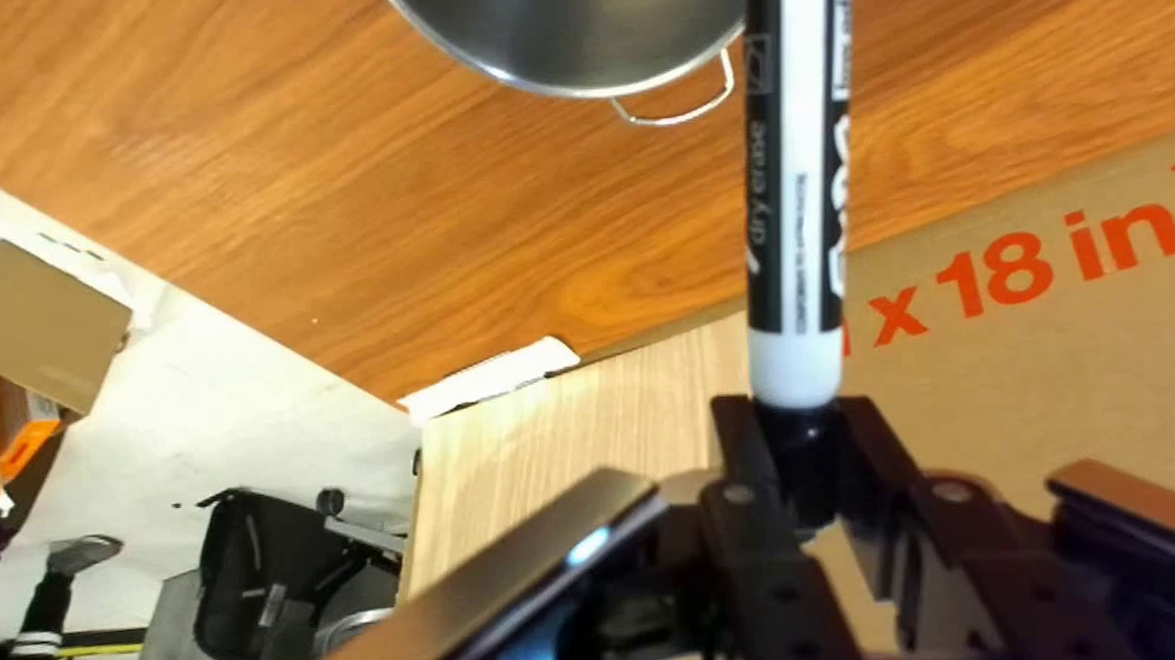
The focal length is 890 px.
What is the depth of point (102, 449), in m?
2.294
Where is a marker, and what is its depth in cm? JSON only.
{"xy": [803, 356], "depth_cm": 15.7}
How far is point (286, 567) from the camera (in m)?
2.506
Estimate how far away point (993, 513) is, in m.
0.119
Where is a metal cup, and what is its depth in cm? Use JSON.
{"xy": [583, 6], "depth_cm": 25.2}
